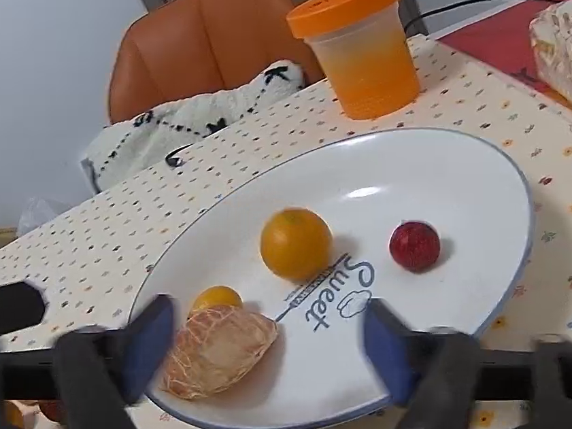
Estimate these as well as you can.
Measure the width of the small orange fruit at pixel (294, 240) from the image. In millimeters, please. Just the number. 37
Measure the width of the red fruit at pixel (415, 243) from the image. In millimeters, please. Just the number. 25
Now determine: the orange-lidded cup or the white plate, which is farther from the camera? orange-lidded cup
